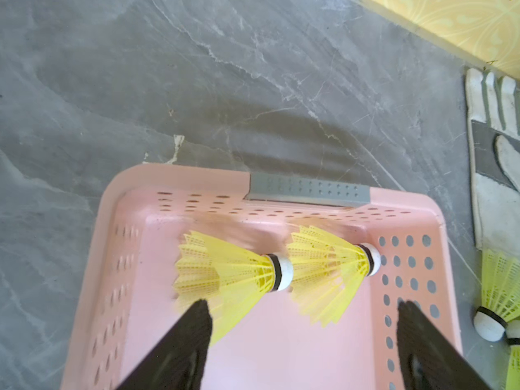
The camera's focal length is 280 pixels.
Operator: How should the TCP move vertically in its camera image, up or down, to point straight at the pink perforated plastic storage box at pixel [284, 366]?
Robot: down
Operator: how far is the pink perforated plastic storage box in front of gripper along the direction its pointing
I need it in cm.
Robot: 5.8
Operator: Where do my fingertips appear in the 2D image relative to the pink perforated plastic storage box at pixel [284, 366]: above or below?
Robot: above
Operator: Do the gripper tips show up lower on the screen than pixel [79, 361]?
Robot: no
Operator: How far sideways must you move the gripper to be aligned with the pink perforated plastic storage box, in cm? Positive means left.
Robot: +1.1
